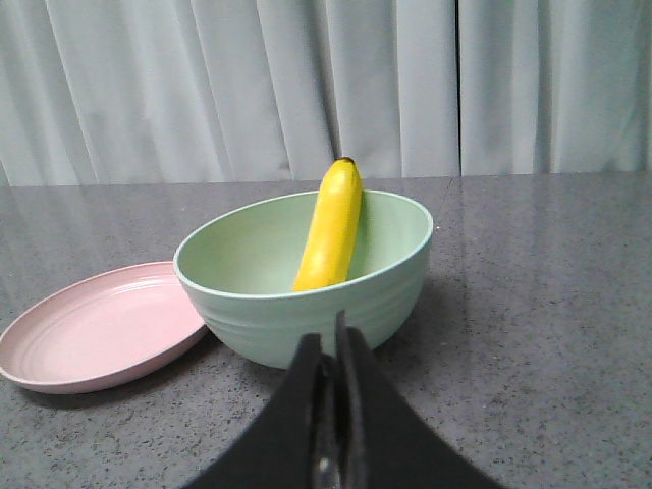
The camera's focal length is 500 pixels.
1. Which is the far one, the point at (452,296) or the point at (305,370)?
the point at (452,296)
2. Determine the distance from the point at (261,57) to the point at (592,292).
23.2 inches
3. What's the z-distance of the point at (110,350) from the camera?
17.6 inches
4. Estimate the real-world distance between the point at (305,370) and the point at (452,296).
15.2 inches
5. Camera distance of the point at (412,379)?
14.3 inches
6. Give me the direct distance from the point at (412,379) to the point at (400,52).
20.3 inches
